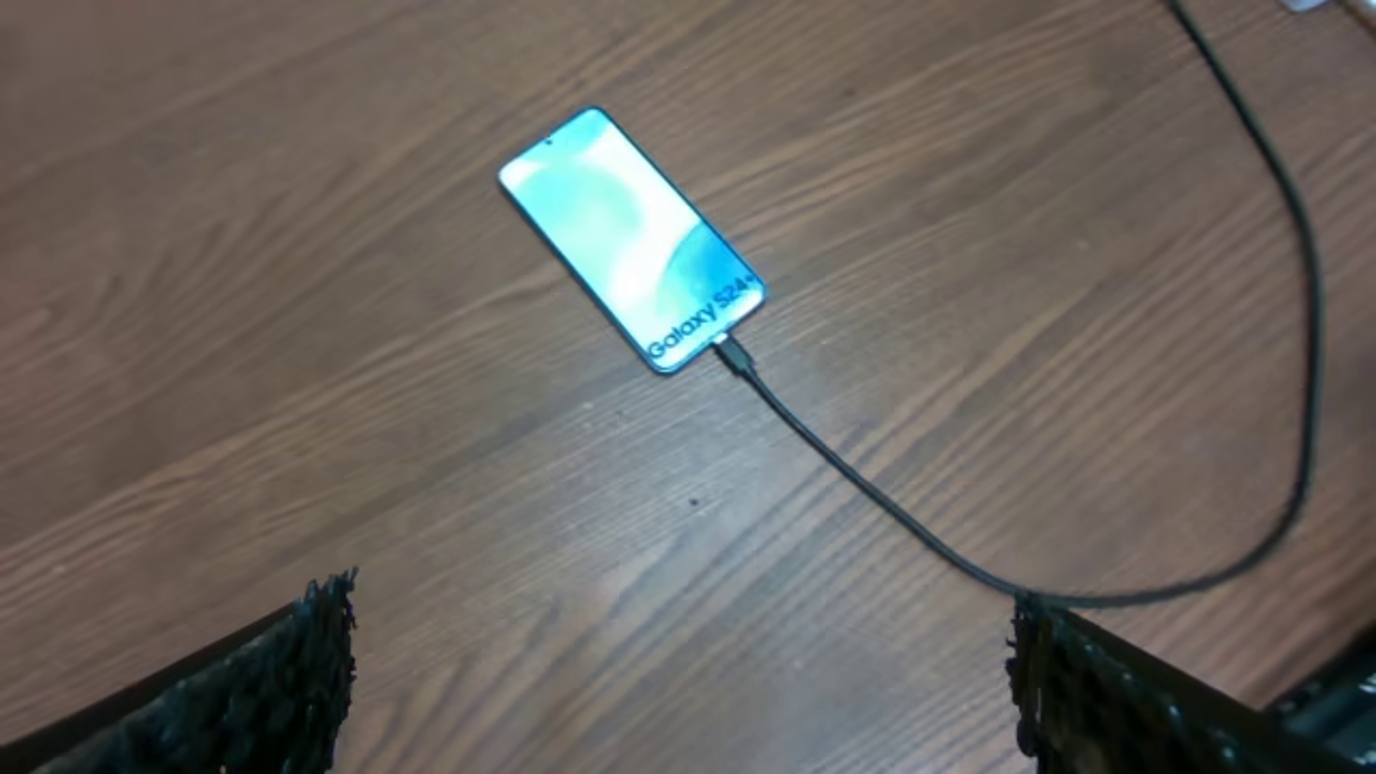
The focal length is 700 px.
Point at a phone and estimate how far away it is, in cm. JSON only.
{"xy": [676, 289], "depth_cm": 37.4}
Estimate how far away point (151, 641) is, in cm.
33.6
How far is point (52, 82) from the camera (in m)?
0.429
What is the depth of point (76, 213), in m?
0.402
